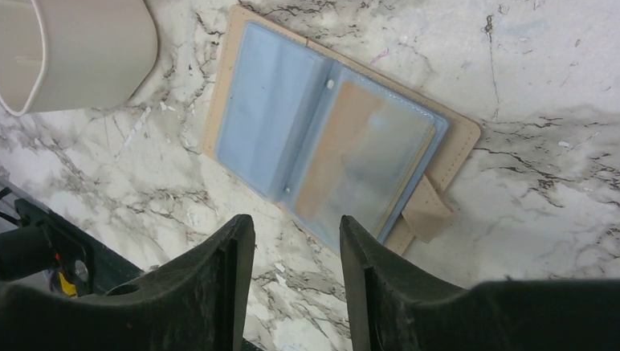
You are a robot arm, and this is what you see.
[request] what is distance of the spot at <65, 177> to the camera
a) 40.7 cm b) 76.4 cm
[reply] a) 40.7 cm
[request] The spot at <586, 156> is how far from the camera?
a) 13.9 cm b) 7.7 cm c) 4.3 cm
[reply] a) 13.9 cm
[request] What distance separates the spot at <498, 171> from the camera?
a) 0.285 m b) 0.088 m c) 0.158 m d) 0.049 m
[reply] c) 0.158 m
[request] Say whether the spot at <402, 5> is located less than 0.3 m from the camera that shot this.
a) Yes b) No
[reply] a) Yes
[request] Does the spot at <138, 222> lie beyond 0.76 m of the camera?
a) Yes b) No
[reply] b) No
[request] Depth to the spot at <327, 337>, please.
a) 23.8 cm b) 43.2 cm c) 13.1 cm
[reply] a) 23.8 cm
